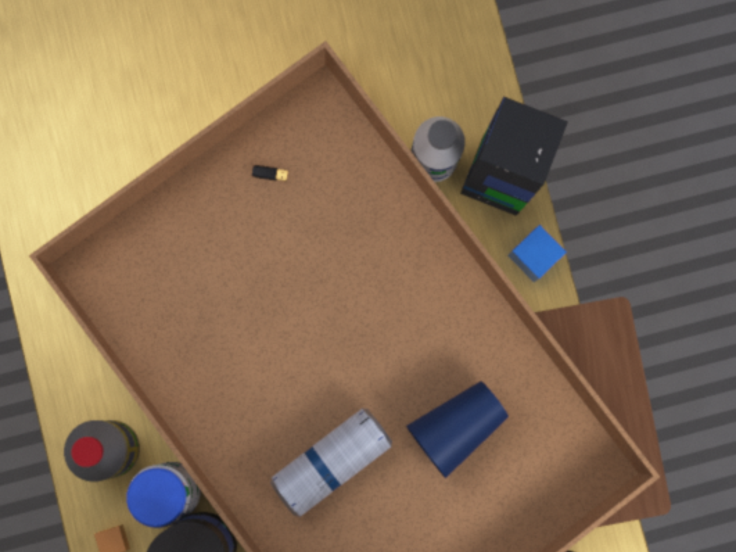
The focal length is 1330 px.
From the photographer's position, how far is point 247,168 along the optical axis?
1.523m

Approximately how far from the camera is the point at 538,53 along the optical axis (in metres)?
2.290

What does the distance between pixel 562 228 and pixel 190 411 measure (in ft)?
3.150

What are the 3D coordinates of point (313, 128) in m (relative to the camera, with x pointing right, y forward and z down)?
(-0.062, 1.530, -0.170)

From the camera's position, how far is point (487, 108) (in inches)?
60.65

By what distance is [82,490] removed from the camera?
1.483m

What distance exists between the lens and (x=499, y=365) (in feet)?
4.939

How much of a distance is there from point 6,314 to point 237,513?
2.929ft

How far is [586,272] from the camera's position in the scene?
2250 mm

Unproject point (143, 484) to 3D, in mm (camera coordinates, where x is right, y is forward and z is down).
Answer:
(-228, 1353, 212)

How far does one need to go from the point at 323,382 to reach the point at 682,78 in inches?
43.06

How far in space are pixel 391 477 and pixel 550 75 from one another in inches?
40.28

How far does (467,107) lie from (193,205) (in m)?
0.337

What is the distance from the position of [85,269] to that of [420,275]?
381 mm

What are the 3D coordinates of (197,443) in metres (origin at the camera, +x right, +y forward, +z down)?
(-0.191, 1.488, 0.187)

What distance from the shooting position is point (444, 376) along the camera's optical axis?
1503mm

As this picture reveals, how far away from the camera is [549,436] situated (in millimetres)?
1498

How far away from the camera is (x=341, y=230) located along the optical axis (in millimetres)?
1518
